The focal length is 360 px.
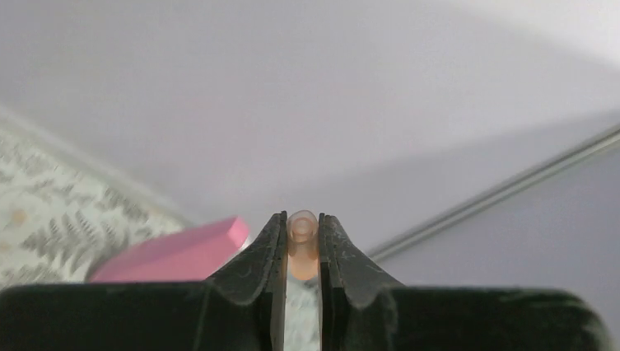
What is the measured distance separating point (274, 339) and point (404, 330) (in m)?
0.049

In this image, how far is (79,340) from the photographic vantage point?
1.19 inches

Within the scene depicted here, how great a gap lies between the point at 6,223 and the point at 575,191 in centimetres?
96.7

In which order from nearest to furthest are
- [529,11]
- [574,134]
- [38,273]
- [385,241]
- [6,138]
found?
[38,273], [6,138], [529,11], [574,134], [385,241]

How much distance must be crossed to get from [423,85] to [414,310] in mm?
573

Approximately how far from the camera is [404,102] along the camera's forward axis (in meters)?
0.573

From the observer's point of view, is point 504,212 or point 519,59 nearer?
point 519,59

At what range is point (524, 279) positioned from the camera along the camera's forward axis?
28.09 inches

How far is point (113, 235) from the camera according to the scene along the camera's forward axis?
503 mm

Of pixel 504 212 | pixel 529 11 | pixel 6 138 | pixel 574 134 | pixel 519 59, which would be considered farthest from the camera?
pixel 504 212

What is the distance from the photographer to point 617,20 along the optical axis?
0.537 metres

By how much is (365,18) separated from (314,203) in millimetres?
371

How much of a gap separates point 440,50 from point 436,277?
52.1 centimetres

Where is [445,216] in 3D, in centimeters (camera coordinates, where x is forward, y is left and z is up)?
(84.8, -32.5, -9.8)

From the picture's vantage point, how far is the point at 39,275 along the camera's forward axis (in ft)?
1.288

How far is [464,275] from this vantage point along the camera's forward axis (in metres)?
0.779

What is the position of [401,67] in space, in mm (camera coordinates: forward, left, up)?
(525, -136, 159)

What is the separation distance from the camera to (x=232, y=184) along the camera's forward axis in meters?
0.631

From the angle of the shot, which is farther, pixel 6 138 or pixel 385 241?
pixel 385 241

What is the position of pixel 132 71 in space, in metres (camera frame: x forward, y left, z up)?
(0.450, 0.226, 0.133)

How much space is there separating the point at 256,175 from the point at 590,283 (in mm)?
654

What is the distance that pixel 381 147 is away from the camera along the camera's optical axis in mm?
639

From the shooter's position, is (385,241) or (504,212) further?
(385,241)
